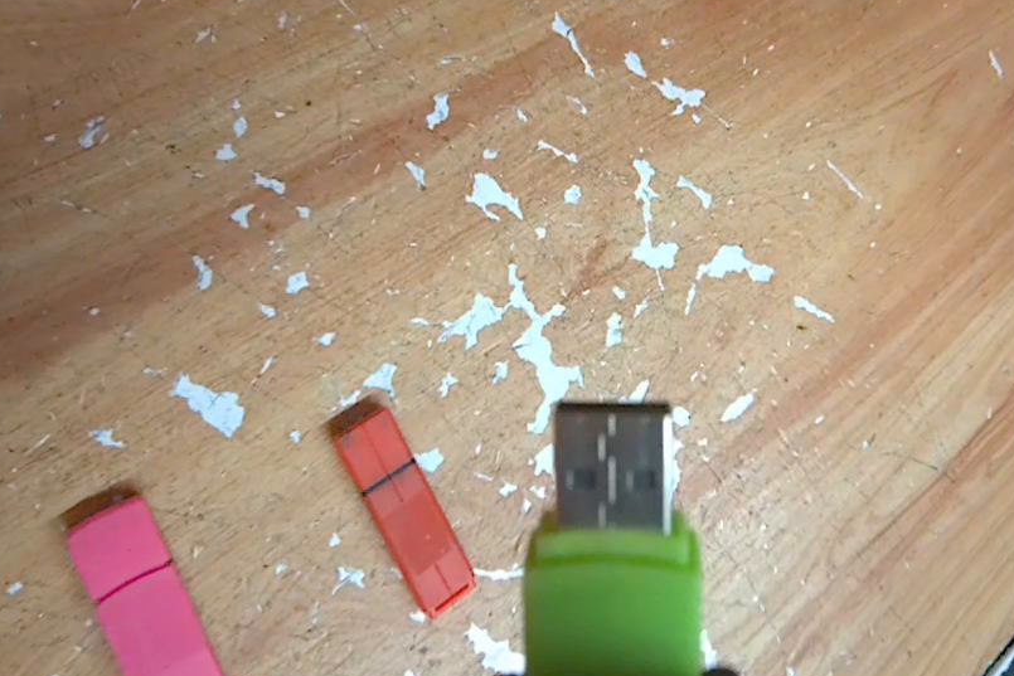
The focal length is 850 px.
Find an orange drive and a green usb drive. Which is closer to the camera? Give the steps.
Orange drive: pixel (407, 510), depth ≈ 23.6 cm
Green usb drive: pixel (614, 667), depth ≈ 8.5 cm
Comparison: 8.5 < 23.6
Answer: green usb drive
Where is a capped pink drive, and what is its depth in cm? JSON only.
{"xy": [149, 638], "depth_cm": 20.7}
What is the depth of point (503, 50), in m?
0.277
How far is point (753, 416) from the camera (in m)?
0.297
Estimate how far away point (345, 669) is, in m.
0.232
